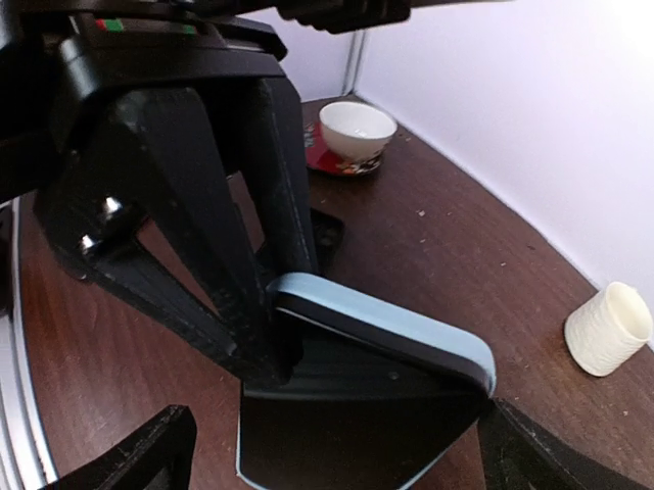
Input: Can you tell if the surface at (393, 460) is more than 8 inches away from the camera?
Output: no
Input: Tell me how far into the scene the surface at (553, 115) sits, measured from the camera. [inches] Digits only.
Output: 17.6
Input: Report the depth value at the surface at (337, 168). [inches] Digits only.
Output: 20.0
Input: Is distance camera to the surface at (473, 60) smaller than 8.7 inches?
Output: no
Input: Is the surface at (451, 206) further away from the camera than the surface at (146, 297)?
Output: yes
